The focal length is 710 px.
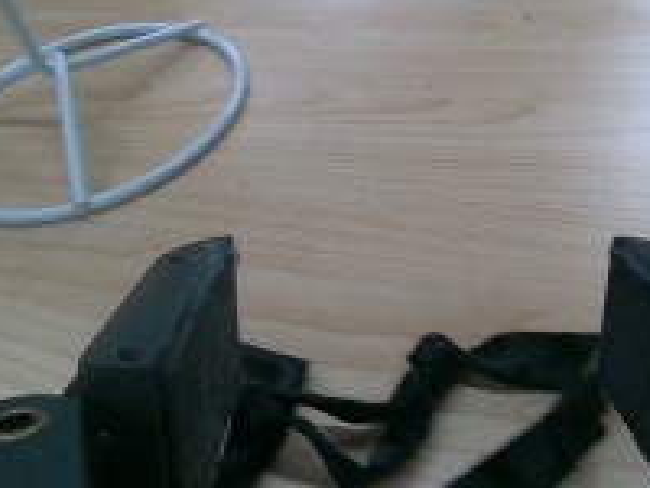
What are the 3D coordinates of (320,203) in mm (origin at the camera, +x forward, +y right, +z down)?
(245, -1, -14)

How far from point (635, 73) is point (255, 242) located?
157 mm

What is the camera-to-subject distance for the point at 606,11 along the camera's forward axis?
0.30 m

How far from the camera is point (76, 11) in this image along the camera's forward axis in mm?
389

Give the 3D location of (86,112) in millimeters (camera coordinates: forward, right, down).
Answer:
(314, -103, -57)

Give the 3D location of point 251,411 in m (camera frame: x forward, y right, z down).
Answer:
(0.183, -0.019, 0.043)

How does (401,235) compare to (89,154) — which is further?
(89,154)

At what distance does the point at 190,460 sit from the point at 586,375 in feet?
0.41

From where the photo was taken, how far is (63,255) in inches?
9.90

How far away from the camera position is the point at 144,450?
0.07 meters

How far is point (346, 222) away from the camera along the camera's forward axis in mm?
237

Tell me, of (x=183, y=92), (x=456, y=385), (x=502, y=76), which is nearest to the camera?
(x=456, y=385)

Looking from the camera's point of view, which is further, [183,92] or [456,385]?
[183,92]

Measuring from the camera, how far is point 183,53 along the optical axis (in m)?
0.33

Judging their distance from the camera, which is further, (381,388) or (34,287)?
(34,287)

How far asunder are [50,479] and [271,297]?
0.16m

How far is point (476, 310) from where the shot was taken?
7.92 inches

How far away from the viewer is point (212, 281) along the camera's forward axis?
91mm

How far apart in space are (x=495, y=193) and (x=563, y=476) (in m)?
0.11

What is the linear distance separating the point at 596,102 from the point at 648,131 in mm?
24

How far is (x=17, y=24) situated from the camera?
10.82 inches

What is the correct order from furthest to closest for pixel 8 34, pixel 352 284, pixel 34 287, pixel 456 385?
pixel 8 34 > pixel 34 287 > pixel 352 284 > pixel 456 385
